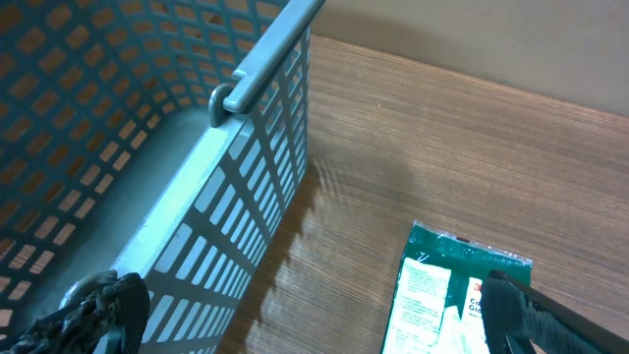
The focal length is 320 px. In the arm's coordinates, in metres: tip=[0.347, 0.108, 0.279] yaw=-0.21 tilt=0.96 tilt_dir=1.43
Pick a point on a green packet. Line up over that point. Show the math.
Green packet: at (446, 265)
Spot straight below the gripper: (339, 335)
Offset right in the picture ≈ 0.124 m
Offset up in the picture ≈ 0.070 m
Picture right, in the arm's axes = (cos(yaw), sin(yaw)) = (cos(-0.21), sin(-0.21)) = (0.978, -0.208)
Picture up, in the arm's axes = (-sin(yaw), cos(yaw)) = (0.208, 0.978)
Move = offset right · picture right + offset up · picture up = 0.124 · (0.978, -0.208) + 0.070 · (0.208, 0.978) = (0.136, 0.043) m
New position = tip + move = (0.347, 0.108) + (0.136, 0.043) = (0.483, 0.151) m
Distance to move = √(0.136² + 0.043²) = 0.143 m
Lined up before the move (within 0.02 m)? 0.143 ≥ 0.02, so no
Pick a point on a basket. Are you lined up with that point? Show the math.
Basket: at (153, 97)
Spot straight below the gripper: (339, 335)
Offset right in the picture ≈ -0.247 m
Offset up in the picture ≈ 0.293 m
Picture right, in the arm's axes = (cos(yaw), sin(yaw)) = (cos(-0.21), sin(-0.21)) = (0.978, -0.208)
Picture up, in the arm's axes = (-sin(yaw), cos(yaw)) = (0.208, 0.978)
Move = offset right · picture right + offset up · picture up = -0.247 · (0.978, -0.208) + 0.293 · (0.208, 0.978) = (-0.181, 0.338) m
New position = tip + move = (0.347, 0.108) + (-0.181, 0.338) = (0.166, 0.446) m
Distance to move = √((-0.181)² + 0.338²) = 0.383 m
Lined up (within 0.02 m)? 0.383 ≥ 0.02, so no
